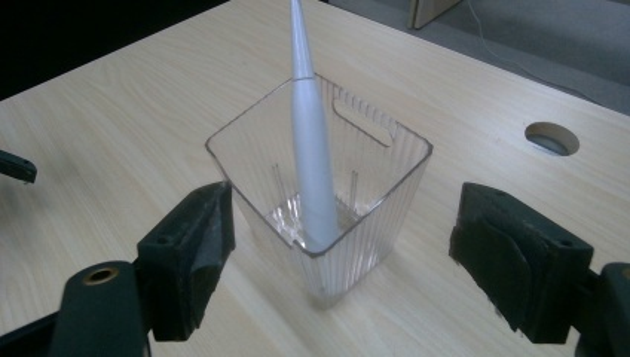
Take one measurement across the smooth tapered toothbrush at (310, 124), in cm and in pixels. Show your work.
Actual size ~ 2.2 cm
Endpoints: (293, 127), (325, 123)
Apparent size = sqrt((325 - 293)**2 + (127 - 123)**2) = 32 px
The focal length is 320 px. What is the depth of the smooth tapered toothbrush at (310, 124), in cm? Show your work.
Distance from the camera = focal length * actual size / apparent size = 320 * 2.2 / 32 = 22.0 cm
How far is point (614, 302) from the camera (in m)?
0.057
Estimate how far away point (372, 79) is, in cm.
40.5
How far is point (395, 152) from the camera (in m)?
0.199
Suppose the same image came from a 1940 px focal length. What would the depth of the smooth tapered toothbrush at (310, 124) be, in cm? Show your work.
Distance from the camera = focal length * actual size / apparent size = 1940 * 2.2 / 32 = 133.4 cm
